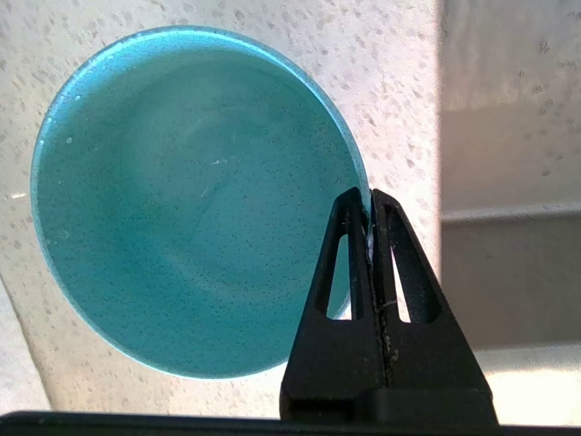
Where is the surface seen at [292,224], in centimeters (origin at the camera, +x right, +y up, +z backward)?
(0.1, -0.3, -17.4)

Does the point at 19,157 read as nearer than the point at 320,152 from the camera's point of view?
No

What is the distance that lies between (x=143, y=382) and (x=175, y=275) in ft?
0.388

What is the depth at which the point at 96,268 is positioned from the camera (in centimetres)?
16.2

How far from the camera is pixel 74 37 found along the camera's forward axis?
0.665 ft

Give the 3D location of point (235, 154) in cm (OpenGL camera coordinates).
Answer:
(-2.3, 2.7, -17.1)

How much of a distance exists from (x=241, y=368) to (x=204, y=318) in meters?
0.030

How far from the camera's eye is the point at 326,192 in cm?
16.6

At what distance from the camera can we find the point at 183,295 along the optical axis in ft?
0.584

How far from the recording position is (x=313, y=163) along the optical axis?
0.164 m

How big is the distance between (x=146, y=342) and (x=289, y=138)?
0.100 m

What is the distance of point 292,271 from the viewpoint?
17.7cm

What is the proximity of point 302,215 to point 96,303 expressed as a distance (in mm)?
88

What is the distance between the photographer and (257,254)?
0.593 feet

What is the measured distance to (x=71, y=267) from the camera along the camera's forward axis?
0.154 meters

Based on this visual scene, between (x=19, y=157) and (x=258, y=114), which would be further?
(x=19, y=157)

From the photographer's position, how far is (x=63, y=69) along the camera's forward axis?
0.681 ft

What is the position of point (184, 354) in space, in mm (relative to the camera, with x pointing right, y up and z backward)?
(-42, -54, -159)

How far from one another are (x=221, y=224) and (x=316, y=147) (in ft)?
0.186

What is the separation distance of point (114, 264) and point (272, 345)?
0.241ft

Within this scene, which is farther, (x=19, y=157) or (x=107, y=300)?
(x=19, y=157)
